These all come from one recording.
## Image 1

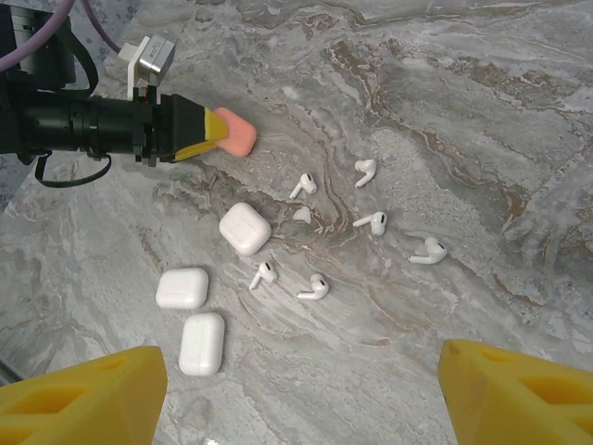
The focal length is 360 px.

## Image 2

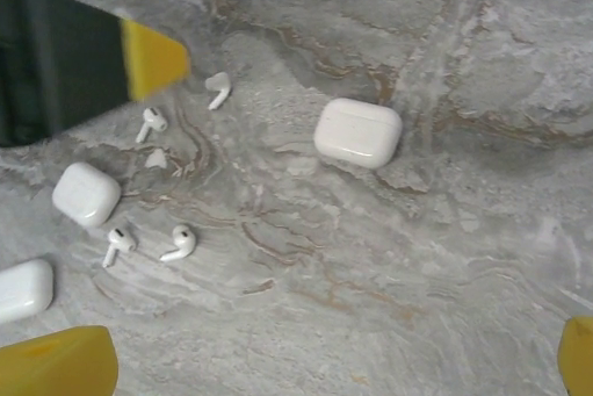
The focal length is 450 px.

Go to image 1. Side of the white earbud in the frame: right.
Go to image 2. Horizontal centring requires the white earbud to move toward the right.
